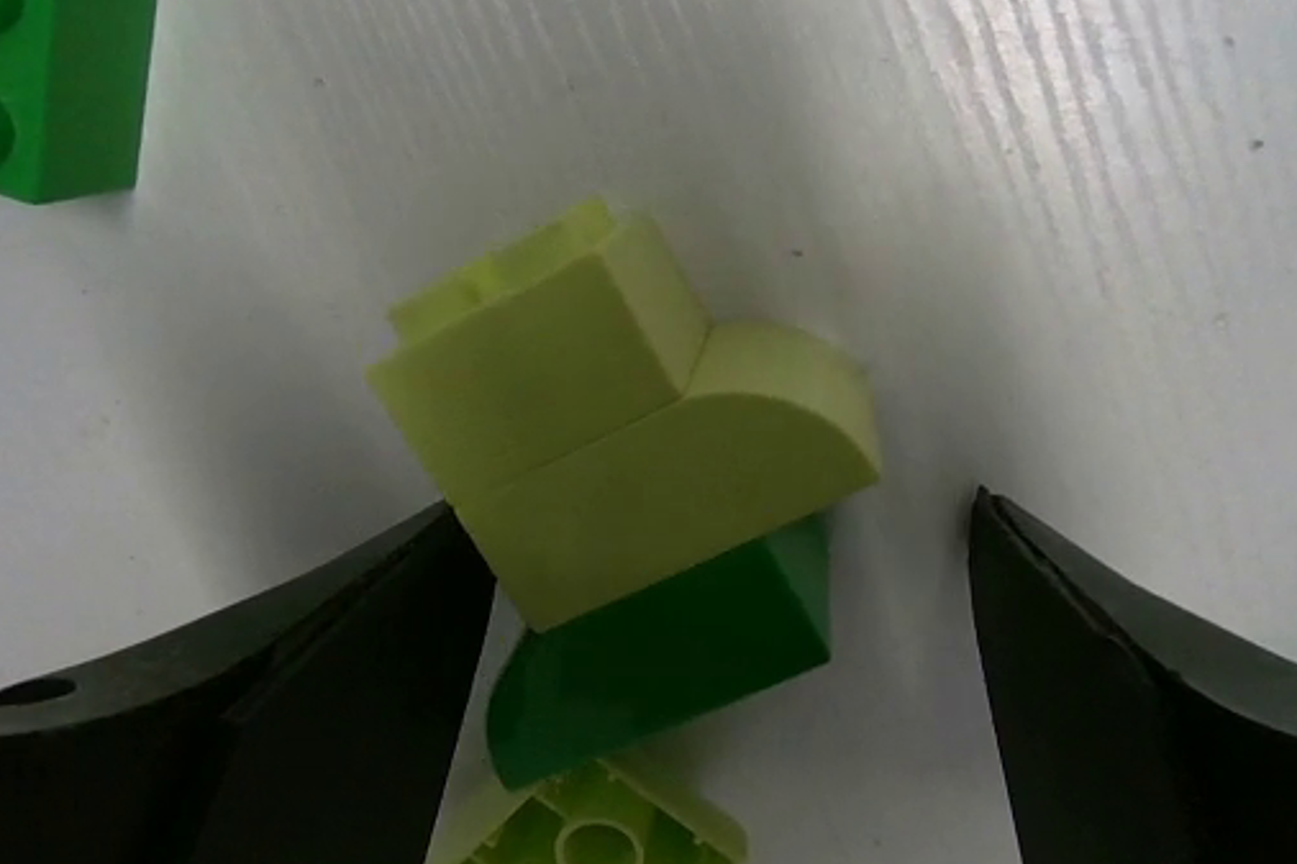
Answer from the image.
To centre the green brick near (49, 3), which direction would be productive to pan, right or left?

Left

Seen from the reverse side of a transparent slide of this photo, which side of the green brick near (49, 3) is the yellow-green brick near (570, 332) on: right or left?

Left

